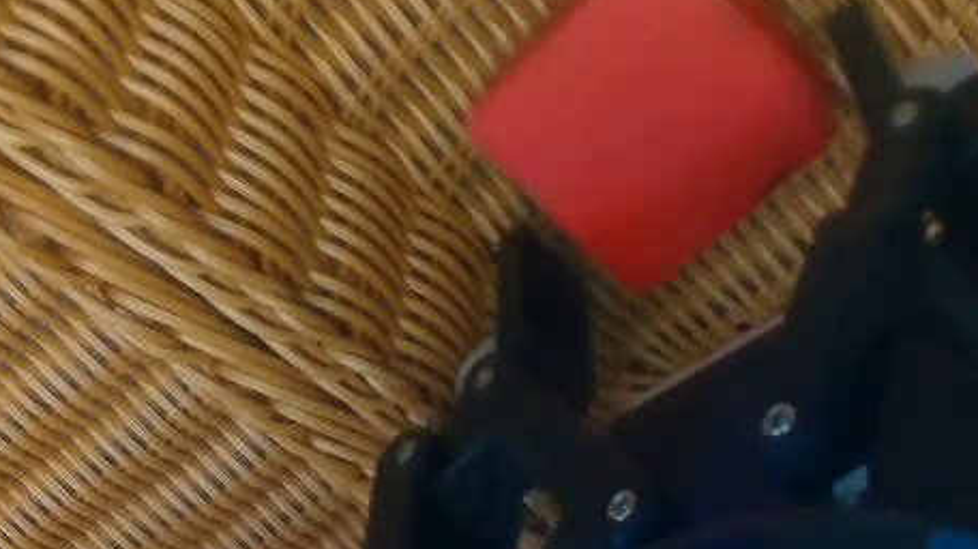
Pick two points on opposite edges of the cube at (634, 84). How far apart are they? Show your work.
True size ≈ 5.4 cm
Endpoints: (561, 11), (756, 206)
Size in the image = √((756 - 561)² + (206 - 11)²) = 276 px
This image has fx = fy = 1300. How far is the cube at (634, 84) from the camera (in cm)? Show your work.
Distance from the camera = focal length · true size / size in the image = 1300 · 5.4 / 276 = 25.4 cm
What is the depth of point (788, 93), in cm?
24.5
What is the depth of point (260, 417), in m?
0.283
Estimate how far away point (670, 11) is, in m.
0.236
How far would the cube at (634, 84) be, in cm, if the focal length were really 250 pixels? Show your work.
Distance from the camera = focal length · true size / size in the image = 250 · 5.4 / 276 = 4.9 cm
